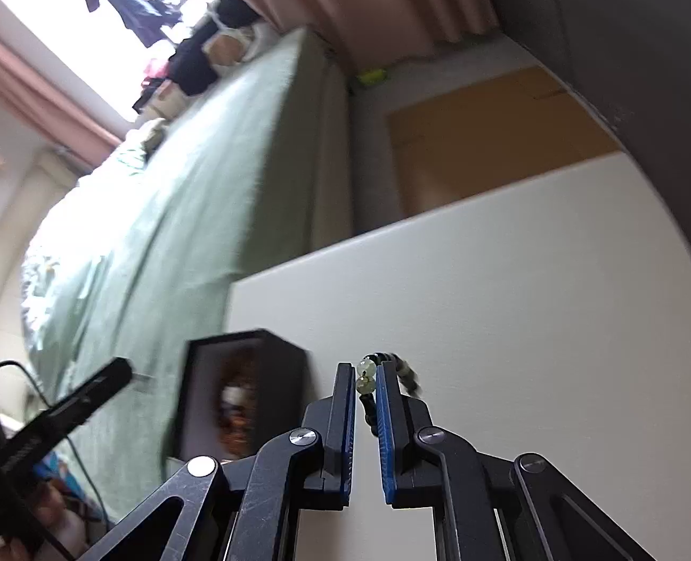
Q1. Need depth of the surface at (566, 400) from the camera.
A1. 156mm

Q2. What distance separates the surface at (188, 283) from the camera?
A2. 455mm

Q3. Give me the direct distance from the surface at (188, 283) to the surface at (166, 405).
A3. 184mm

